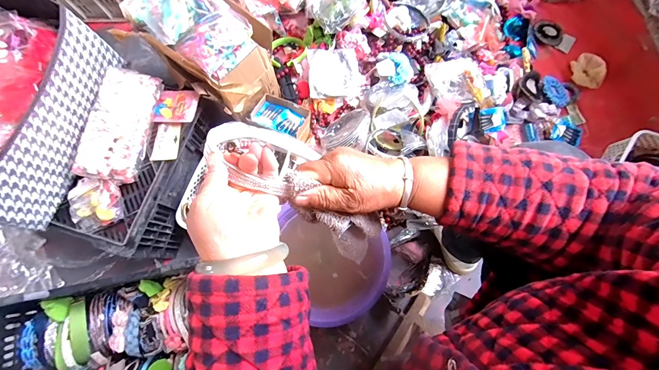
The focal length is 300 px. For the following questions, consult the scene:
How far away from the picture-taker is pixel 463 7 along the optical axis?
0.900 meters

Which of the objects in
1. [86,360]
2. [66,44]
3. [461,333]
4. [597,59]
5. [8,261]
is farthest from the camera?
[597,59]

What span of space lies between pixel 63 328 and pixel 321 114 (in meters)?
0.743

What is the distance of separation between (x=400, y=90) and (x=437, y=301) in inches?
21.99

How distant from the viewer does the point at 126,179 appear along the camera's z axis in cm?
61.7

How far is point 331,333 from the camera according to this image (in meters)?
0.720

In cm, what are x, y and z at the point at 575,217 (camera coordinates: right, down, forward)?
(21.5, 2.8, 26.1)

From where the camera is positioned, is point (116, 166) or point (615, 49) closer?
point (116, 166)

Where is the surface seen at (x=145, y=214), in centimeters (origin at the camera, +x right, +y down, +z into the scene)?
(-38.8, 6.2, 62.7)

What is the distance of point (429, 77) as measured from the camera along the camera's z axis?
2.733ft

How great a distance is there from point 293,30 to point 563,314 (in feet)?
3.250

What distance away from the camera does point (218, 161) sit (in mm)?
274

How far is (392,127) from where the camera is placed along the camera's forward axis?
772mm

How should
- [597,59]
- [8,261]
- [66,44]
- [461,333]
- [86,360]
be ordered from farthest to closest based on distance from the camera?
[597,59] → [8,261] → [86,360] → [66,44] → [461,333]

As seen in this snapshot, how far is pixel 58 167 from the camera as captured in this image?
57.5 centimetres

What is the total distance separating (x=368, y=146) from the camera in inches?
28.99

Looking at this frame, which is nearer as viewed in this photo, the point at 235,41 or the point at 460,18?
the point at 235,41

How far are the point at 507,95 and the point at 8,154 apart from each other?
1.077m

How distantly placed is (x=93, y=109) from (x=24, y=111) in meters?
0.103

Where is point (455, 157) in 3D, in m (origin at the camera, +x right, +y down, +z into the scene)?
(0.123, -0.027, 0.289)

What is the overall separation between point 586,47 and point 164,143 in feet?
4.094

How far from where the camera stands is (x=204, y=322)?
216mm
